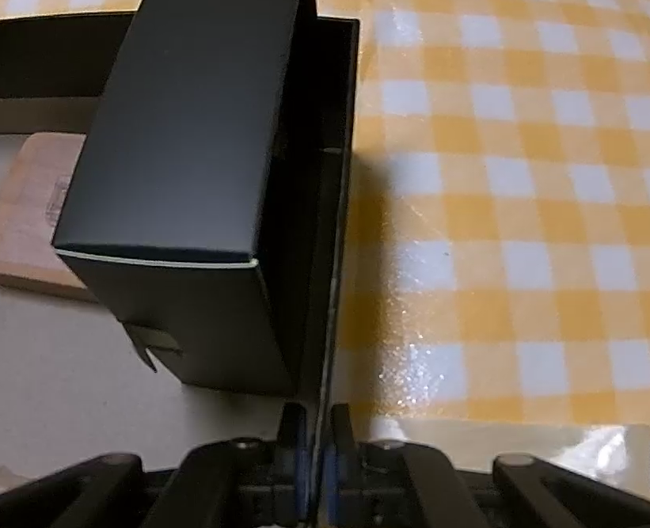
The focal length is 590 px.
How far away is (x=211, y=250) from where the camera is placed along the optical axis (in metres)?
0.10

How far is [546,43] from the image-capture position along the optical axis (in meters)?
0.25

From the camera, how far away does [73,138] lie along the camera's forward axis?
0.703ft

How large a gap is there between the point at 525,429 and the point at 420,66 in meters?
0.16

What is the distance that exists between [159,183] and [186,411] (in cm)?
9.8

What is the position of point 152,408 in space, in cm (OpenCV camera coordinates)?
(-5.6, 4.7, 18.2)

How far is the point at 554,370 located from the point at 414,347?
0.05m

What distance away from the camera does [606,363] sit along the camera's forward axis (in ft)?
0.64

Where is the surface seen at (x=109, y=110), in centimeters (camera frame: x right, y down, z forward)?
(-4.6, -3.3, 11.8)

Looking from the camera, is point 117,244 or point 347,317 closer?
point 117,244

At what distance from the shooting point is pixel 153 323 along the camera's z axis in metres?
0.13

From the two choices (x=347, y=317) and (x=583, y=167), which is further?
(x=583, y=167)

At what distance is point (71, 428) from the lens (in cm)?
17.7

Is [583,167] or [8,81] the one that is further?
[583,167]

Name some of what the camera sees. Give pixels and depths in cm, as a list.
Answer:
- pink block [27,228]: 19.7 cm
- tall black carton [196,149]: 11.2 cm

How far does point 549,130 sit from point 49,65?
20.4 centimetres

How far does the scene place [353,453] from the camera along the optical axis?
0.334ft

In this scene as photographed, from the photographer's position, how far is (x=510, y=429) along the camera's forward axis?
0.18 meters
